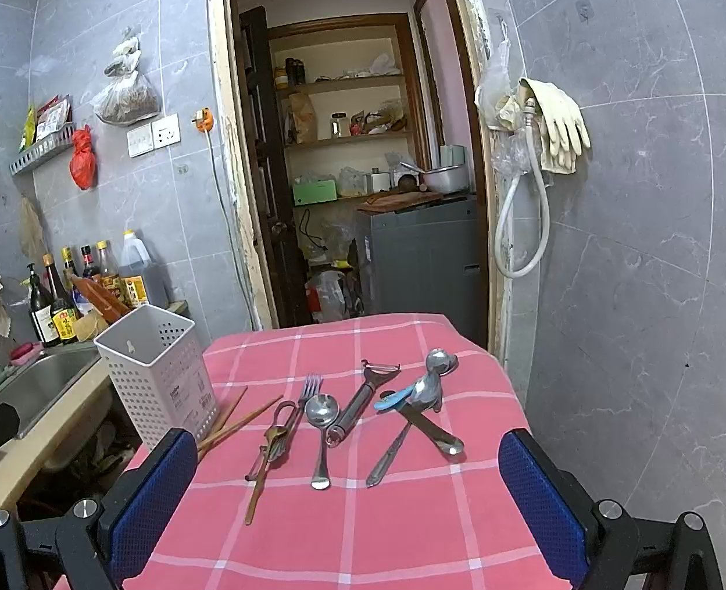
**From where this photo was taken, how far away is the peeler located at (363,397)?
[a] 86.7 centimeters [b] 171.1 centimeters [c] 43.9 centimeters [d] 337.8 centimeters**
c

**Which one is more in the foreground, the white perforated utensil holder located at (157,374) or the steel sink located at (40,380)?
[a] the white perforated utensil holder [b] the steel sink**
a

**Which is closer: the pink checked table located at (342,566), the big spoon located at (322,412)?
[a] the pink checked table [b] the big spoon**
a

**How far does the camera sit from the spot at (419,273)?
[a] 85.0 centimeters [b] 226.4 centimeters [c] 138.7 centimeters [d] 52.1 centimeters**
c

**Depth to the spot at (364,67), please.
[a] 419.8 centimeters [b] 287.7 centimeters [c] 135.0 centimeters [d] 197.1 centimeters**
d

